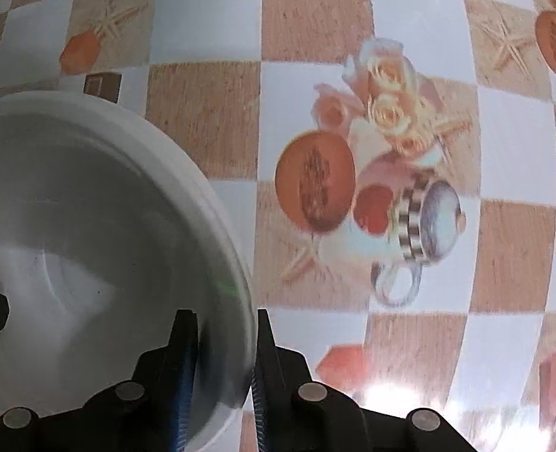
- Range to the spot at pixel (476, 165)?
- about 18.2cm
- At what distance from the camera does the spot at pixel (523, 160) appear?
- about 18.0cm
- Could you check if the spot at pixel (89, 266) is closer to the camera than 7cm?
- no
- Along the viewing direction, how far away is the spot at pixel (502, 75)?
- about 17.8cm
